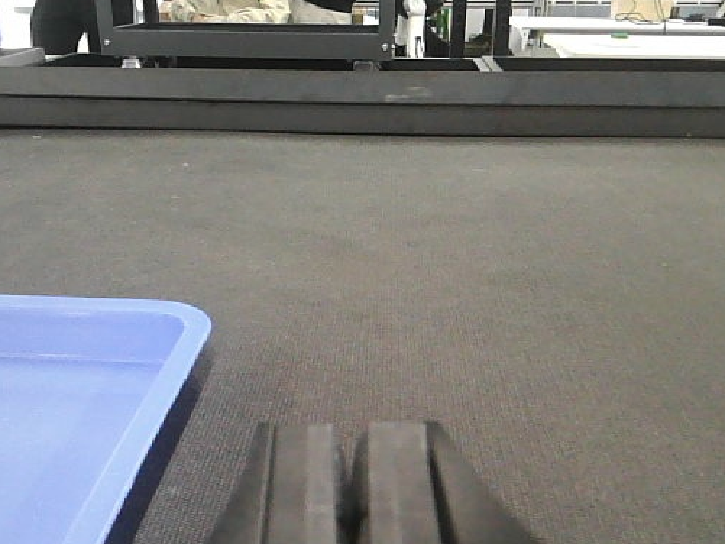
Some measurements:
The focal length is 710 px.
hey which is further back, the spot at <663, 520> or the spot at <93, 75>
the spot at <93, 75>

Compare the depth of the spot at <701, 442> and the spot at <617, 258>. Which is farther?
the spot at <617, 258>

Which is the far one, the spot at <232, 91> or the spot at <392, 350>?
the spot at <232, 91>

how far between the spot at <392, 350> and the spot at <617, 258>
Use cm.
23.8 centimeters

